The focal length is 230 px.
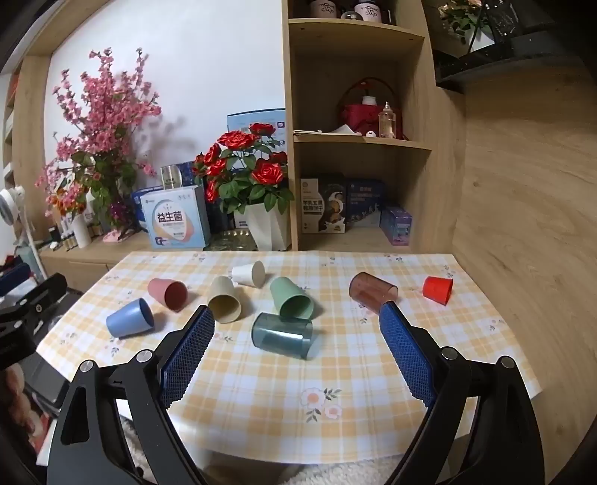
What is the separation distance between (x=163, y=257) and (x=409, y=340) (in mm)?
826

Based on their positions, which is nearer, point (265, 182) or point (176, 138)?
point (265, 182)

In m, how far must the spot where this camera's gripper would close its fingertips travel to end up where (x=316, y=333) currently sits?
0.322

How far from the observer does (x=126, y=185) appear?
3.332ft

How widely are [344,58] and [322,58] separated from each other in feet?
0.303

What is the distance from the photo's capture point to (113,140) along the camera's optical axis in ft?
2.509

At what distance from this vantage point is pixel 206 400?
28.5 cm

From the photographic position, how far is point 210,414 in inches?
10.36

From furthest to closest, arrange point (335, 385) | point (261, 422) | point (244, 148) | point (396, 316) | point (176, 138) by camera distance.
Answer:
point (176, 138) → point (244, 148) → point (335, 385) → point (261, 422) → point (396, 316)

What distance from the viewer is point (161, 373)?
0.062 metres

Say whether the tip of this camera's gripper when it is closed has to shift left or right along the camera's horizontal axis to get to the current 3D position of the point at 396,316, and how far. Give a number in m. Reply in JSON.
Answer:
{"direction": "right", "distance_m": 0.046}

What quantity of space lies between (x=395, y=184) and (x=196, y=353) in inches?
38.91

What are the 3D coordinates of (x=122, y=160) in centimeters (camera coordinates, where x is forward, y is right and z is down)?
(87.0, -87.7, -44.7)

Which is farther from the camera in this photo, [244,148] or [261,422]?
[244,148]

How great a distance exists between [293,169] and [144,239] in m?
0.834

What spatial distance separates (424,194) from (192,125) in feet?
3.343

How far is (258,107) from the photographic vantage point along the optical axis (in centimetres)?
85.4

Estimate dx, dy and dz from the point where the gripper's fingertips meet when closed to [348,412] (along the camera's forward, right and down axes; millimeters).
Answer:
(138, 78, 203)

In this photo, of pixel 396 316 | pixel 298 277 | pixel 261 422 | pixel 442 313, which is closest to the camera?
pixel 396 316

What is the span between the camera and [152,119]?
0.889 meters

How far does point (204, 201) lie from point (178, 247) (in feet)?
0.709

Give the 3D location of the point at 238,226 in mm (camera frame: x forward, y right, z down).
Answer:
(1000, -246, -96)

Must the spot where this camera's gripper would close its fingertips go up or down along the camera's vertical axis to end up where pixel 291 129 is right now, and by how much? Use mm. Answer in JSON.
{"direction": "up", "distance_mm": 353}

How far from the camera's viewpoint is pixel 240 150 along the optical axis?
536mm

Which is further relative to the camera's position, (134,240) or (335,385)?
(134,240)

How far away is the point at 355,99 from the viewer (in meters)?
0.734

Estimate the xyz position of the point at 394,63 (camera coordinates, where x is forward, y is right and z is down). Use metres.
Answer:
(0.647, 0.406, -0.751)
